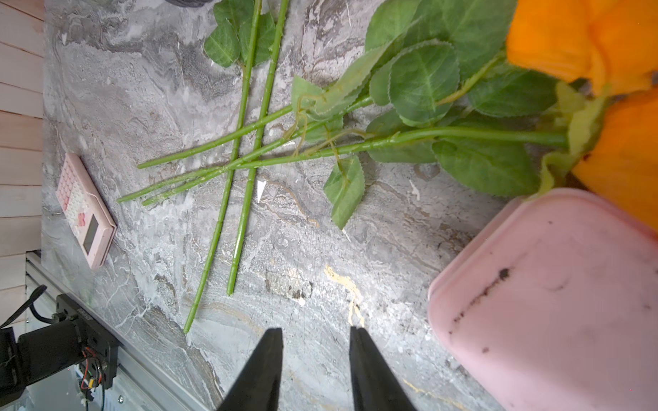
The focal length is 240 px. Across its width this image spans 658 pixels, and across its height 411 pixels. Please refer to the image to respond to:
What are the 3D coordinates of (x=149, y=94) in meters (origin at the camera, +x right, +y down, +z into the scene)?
(-0.219, -0.126, 0.281)

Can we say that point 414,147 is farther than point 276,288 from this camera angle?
No

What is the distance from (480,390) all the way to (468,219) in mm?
94

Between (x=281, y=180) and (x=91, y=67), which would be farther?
(x=91, y=67)

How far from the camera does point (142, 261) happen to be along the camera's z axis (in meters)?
0.298

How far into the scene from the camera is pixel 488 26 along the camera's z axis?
10.1cm

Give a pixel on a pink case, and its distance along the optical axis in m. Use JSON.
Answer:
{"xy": [564, 307], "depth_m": 0.105}

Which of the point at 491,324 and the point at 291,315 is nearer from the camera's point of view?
the point at 491,324

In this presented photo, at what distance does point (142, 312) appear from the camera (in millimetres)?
302

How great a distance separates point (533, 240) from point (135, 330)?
0.425 metres

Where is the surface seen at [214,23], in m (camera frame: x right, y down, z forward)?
(-0.113, -0.168, 0.230)

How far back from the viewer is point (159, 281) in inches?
11.16

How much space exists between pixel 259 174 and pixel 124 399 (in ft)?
1.238

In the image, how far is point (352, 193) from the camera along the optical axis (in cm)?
15.8

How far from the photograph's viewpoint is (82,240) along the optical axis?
0.340 m

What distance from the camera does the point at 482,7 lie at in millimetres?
99

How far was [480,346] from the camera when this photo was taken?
0.118m

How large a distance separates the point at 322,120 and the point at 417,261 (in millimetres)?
108
